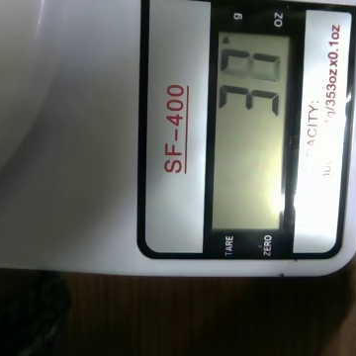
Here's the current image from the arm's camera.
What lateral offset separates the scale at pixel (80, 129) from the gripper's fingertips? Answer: left: 1.4 inches
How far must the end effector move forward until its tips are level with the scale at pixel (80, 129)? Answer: approximately 0.4 inches
